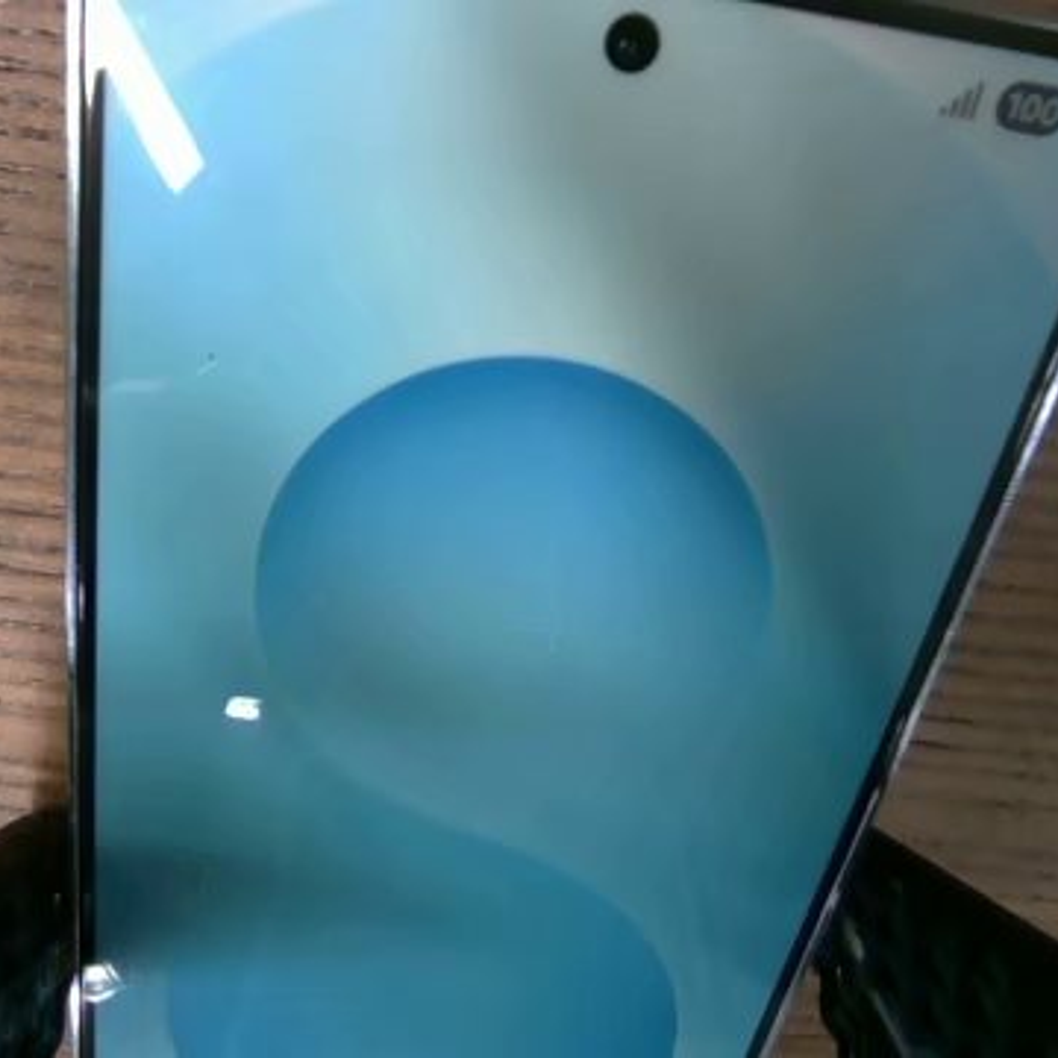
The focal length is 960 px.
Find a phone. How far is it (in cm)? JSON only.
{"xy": [589, 289], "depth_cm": 6.9}
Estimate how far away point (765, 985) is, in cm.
9.4
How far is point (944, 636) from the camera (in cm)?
8.6
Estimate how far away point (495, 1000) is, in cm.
9.3
